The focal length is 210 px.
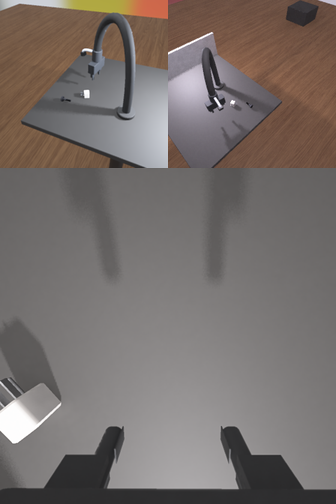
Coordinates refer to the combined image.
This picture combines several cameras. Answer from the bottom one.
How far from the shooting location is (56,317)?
0.588ft

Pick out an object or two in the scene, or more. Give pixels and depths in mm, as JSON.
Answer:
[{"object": "plug", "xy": [24, 409], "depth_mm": 157}]

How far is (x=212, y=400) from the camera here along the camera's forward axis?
18.9 cm

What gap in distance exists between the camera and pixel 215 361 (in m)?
0.182

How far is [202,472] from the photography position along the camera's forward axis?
20.2cm

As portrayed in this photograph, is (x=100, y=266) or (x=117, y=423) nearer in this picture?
(x=100, y=266)

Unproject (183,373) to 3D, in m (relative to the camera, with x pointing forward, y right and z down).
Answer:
(0.185, 0.014, 0.033)

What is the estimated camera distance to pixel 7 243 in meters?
0.169

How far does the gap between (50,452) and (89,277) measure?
17.2 cm

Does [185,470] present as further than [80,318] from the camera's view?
Yes

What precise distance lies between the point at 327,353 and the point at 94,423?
21.6 centimetres

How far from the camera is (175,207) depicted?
161mm

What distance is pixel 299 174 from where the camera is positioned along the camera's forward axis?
0.154 metres

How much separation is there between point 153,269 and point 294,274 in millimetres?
112

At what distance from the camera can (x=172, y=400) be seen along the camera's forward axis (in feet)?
0.623

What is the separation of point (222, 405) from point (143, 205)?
0.179 m

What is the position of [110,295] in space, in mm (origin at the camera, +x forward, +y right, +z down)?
(174, -48, -34)
